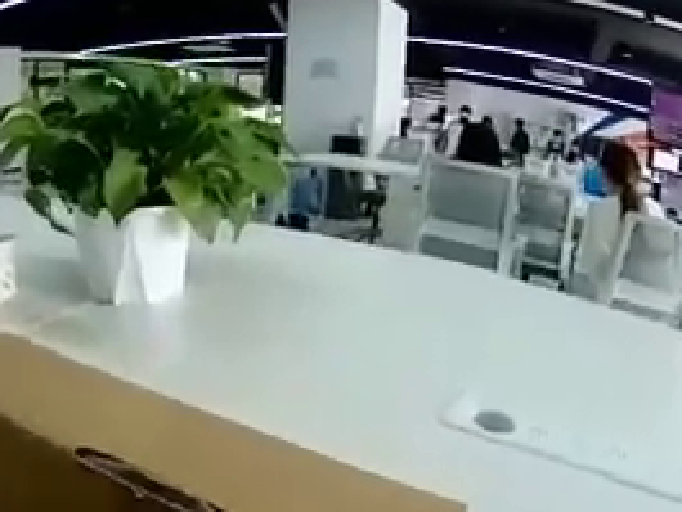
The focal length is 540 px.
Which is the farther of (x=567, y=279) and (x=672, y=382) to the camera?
(x=567, y=279)

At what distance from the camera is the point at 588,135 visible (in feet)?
18.048

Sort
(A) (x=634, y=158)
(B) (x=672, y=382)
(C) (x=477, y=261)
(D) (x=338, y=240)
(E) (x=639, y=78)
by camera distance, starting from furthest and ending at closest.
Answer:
(E) (x=639, y=78)
(C) (x=477, y=261)
(A) (x=634, y=158)
(D) (x=338, y=240)
(B) (x=672, y=382)

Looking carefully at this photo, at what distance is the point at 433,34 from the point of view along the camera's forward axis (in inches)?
229.83

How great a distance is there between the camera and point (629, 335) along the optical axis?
2.596ft

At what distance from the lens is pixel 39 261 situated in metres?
0.779

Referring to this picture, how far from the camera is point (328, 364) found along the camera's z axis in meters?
0.541

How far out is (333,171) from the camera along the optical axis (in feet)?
13.463

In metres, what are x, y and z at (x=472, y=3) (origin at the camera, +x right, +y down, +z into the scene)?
(1.505, -2.709, 5.288)

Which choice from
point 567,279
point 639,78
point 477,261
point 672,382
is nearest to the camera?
point 672,382

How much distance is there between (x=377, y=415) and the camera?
0.456 metres

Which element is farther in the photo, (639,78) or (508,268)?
(639,78)

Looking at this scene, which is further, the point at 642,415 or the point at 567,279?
the point at 567,279

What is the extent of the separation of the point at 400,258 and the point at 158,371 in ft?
2.023

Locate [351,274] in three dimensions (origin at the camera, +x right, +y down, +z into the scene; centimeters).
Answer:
(1.7, 2.9, 87.0)

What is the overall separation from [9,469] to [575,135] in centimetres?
628.0

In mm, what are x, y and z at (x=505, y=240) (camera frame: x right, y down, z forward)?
(750, -89, 2400)

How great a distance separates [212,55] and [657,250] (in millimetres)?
5126

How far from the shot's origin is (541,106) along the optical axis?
5.743 m

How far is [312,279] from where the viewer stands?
2.670 ft

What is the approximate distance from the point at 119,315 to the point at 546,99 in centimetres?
605.5

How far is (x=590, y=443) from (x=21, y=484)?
0.490 metres

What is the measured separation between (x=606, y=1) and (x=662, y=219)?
3616mm
